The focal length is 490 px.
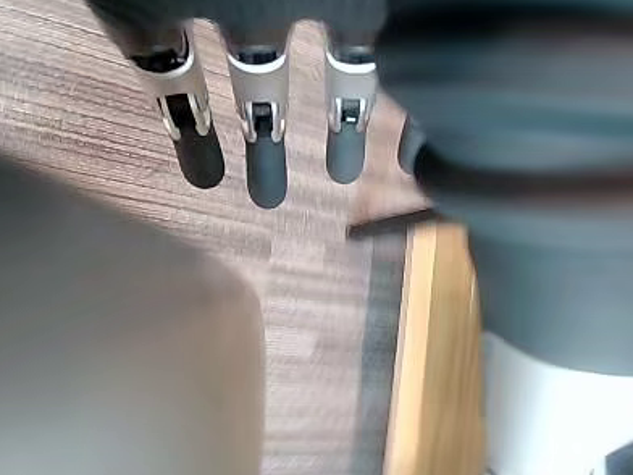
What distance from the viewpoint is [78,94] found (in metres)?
0.467

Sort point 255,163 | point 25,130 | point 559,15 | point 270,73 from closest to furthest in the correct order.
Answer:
point 559,15 → point 270,73 → point 255,163 → point 25,130

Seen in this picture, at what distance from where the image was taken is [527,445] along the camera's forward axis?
64 mm

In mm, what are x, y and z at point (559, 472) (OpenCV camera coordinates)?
(32, 31, 64)

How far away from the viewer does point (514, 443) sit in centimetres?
6.5

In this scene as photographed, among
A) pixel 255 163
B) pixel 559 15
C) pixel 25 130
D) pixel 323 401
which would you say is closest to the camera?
pixel 559 15

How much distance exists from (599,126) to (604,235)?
1.1 centimetres

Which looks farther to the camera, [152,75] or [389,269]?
[389,269]

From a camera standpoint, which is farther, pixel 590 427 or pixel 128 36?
pixel 128 36

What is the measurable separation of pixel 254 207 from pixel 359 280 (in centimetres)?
16.3

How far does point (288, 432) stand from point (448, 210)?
20.89 inches

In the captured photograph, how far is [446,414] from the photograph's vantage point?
1.684ft

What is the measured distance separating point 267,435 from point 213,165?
1.454 ft

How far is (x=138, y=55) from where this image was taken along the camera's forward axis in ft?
0.314

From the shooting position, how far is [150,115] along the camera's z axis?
19.69 inches

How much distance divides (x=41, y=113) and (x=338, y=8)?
1.528ft

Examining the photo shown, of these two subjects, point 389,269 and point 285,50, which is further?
point 389,269

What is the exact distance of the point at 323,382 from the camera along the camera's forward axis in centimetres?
56.8

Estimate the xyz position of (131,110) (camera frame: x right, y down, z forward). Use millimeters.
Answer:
(-187, -127, 491)

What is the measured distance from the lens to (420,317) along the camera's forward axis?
20.64 inches

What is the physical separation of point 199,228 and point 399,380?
0.270 m

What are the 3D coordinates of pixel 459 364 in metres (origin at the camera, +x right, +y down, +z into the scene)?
(0.153, 0.137, 0.525)

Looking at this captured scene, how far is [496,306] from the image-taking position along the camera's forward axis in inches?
2.45
